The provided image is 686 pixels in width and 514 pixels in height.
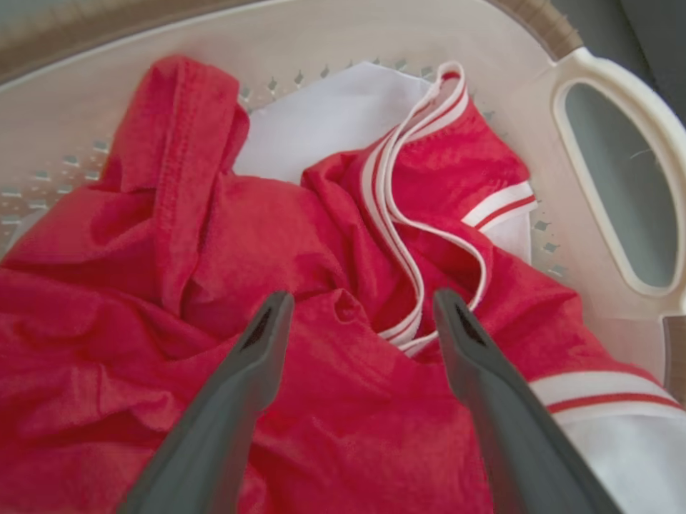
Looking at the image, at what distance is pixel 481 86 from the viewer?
17.2 centimetres

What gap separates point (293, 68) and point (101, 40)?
8.1 centimetres

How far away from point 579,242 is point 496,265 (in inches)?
1.62

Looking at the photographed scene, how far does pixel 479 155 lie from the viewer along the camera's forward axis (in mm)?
169

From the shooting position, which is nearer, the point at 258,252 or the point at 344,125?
the point at 258,252

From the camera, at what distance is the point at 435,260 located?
0.171m

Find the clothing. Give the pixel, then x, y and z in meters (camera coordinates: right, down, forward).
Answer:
[299, 235], at (-0.019, -0.009, 0.153)

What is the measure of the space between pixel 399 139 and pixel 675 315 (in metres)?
0.140

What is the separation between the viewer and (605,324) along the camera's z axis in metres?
0.160

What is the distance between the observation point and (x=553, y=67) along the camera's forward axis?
0.143 metres

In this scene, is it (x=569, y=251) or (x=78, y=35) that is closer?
(x=78, y=35)

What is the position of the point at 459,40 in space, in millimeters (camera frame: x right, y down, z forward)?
(54, -101, 161)

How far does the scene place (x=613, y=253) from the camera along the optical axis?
0.152m

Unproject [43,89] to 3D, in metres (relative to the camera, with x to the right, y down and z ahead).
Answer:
(-0.109, -0.061, 0.128)

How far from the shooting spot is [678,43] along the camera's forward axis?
257 millimetres

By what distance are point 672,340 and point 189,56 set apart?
234mm

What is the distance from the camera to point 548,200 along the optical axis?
0.563 ft

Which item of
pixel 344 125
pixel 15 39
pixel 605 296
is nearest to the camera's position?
pixel 15 39
